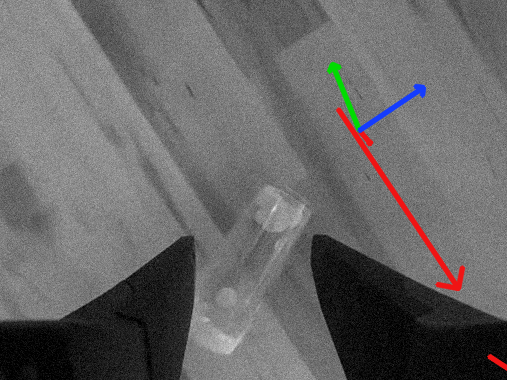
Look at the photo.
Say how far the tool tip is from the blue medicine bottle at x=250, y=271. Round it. about 2 centimetres
